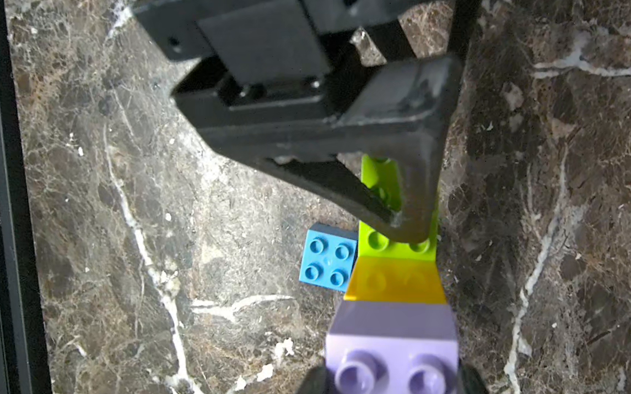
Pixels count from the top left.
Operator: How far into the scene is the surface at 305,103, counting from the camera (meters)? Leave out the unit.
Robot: 0.079
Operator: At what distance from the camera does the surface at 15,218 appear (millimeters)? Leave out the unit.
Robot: 307
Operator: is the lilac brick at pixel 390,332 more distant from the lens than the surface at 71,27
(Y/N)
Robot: N
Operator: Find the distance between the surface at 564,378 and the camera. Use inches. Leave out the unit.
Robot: 9.1
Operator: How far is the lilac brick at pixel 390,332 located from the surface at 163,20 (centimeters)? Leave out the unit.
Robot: 8.3
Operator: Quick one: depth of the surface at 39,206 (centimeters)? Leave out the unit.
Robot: 29.9
